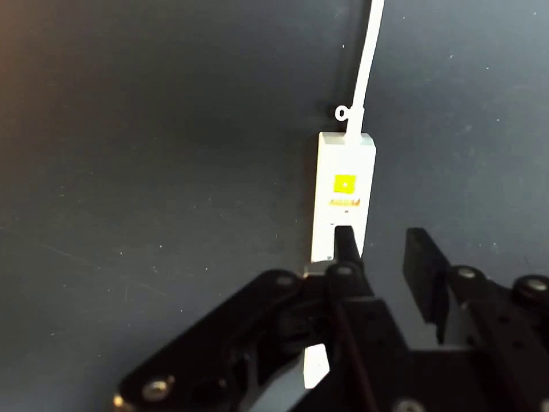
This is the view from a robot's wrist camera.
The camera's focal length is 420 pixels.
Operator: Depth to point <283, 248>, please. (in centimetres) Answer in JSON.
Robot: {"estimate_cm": 47.2}
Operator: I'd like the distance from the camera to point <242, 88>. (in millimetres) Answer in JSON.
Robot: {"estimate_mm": 388}
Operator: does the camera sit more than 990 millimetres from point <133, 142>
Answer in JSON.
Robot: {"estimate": false}
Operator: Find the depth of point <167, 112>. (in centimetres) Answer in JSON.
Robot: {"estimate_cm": 40.1}
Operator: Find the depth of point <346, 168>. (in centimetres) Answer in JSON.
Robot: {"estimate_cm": 38.3}
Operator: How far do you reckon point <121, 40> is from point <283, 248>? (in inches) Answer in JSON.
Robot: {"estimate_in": 10.1}
